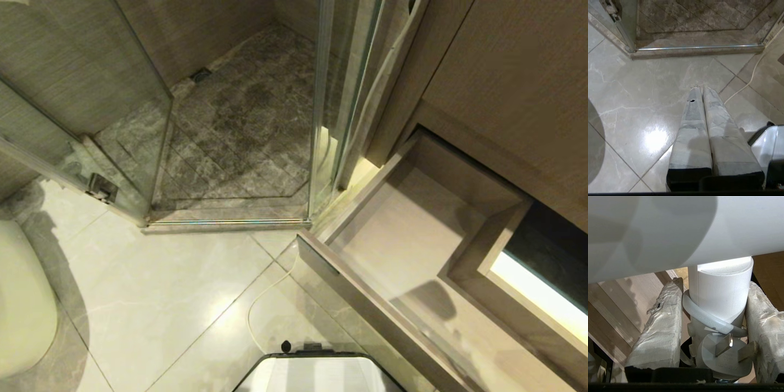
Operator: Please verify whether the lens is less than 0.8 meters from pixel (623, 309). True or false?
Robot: true
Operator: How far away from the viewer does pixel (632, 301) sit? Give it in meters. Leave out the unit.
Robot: 0.521
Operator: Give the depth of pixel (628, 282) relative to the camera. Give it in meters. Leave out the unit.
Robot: 0.515
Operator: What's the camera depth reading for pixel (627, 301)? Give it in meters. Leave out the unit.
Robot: 0.515
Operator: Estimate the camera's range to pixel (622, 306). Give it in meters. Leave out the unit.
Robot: 0.506
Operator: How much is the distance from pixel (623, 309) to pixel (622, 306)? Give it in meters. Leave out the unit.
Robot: 0.009
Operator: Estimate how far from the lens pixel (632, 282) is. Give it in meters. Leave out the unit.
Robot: 0.520
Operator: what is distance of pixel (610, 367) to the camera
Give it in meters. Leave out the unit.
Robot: 0.589
